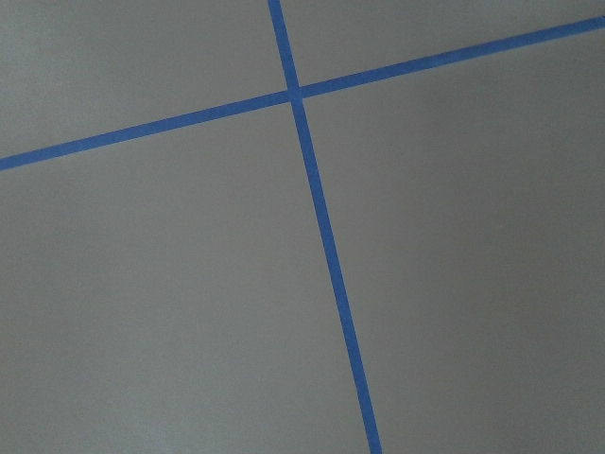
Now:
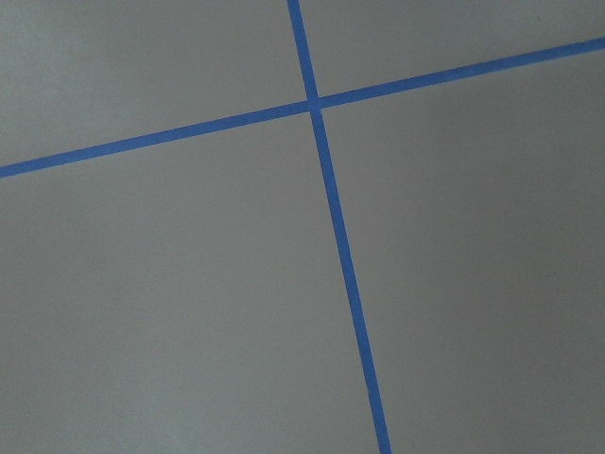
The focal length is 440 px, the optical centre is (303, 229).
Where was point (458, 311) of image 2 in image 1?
[448, 306]
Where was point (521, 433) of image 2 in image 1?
[514, 429]
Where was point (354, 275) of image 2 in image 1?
[340, 271]
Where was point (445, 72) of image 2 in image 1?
[431, 57]
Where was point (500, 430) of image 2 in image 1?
[493, 426]
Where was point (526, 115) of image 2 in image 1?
[515, 101]
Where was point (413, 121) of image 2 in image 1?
[398, 110]
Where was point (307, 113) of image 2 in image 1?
[288, 104]
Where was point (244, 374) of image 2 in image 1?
[229, 375]
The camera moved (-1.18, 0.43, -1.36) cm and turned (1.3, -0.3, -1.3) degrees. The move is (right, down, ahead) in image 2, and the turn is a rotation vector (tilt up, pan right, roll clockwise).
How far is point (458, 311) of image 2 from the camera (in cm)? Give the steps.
Match in image 1: (448, 306)
Lens distortion: small
With the camera's turn undone = (448, 306) rotated by (-1.3, 0.3, 1.3) degrees = (449, 320)
Shift in x = 449 − 458 = -9 px, too small to triangulate
Depth ≈ 38.0 cm
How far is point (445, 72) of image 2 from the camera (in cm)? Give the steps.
Match in image 1: (431, 57)
Lens distortion: small
With the camera's turn undone = (431, 57) rotated by (-1.3, 0.3, 1.3) degrees = (436, 71)
Shift in x = 436 − 445 = -9 px, too small to triangulate
Depth ≈ 38.0 cm
